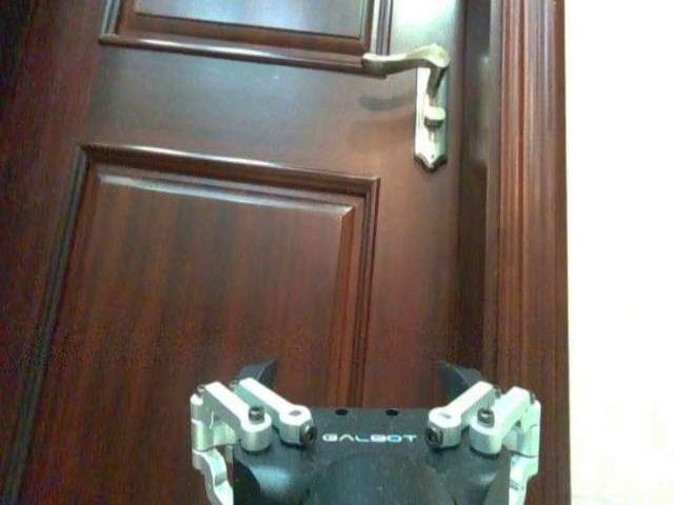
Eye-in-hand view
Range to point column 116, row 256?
About 45.0 cm.
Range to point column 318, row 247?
About 44.6 cm.
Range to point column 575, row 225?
About 35.5 cm.
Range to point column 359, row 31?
About 50.1 cm.
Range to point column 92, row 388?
About 42.7 cm.
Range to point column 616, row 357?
About 33.2 cm.
